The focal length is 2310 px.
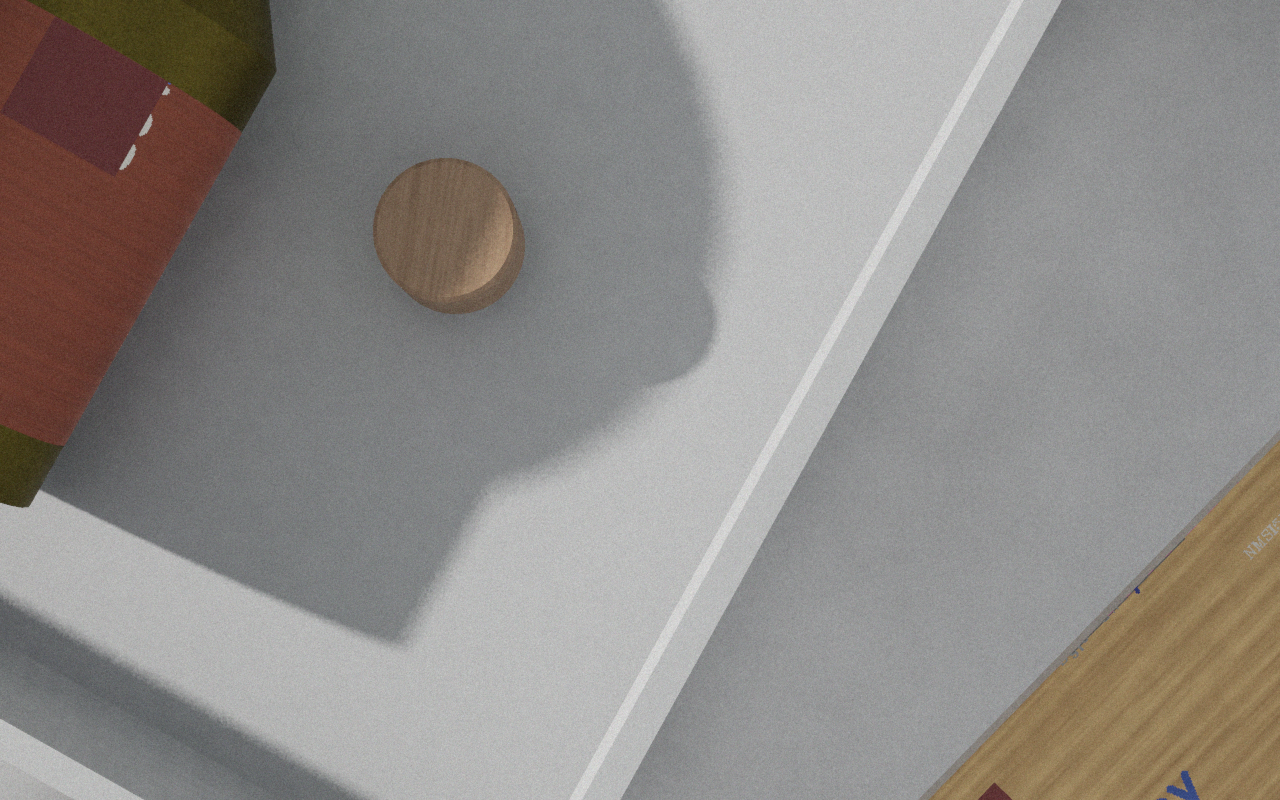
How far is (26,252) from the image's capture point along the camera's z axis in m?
0.458

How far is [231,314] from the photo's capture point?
0.522 m

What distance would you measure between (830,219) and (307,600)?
14.6cm

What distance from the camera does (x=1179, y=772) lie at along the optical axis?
4.371ft

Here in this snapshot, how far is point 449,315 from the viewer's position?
1.713 ft

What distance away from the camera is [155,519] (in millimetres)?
520

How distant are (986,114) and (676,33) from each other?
0.323ft

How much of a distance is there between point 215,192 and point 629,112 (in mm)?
96

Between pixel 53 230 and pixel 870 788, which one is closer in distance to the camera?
pixel 53 230

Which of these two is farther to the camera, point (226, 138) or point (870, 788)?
point (870, 788)

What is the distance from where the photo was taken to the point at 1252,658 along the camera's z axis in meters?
1.335

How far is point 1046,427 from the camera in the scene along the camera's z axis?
0.523 metres

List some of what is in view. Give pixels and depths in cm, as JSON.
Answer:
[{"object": "cylinder", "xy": [449, 235], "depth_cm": 49.3}]

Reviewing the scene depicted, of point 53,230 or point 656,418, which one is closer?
point 53,230

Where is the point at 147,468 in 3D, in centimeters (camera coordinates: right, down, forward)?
(-11.1, 1.5, 52.1)

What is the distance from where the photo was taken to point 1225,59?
1.731ft

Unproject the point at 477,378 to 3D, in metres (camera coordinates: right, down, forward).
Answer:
(-0.037, -0.005, 0.521)

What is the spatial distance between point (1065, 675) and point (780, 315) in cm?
86.0
